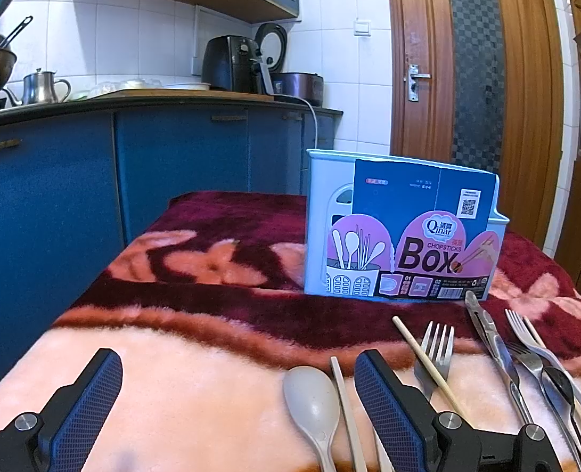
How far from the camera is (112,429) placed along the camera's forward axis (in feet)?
0.411

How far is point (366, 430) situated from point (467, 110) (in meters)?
1.541

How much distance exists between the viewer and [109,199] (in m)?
0.588

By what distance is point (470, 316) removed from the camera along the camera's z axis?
0.243 m

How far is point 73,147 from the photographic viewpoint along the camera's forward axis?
0.489 metres

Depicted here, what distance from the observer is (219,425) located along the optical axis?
0.458 ft

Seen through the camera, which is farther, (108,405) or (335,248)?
(335,248)

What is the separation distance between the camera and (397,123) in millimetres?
1448

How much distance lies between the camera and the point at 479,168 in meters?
1.335

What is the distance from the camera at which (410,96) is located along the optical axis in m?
1.375

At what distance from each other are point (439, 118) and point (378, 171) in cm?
138.3

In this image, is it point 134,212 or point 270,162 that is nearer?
point 134,212

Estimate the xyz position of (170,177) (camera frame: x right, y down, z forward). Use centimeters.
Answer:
(-27.6, -14.2, 72.7)

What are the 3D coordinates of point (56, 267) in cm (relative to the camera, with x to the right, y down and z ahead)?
(-43.3, 5.2, 49.9)

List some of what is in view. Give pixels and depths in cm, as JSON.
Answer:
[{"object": "beige spoon", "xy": [312, 410], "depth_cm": 14.9}]

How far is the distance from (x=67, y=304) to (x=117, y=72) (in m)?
0.904

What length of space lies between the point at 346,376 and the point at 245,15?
1.782 m

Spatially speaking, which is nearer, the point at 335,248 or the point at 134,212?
the point at 335,248
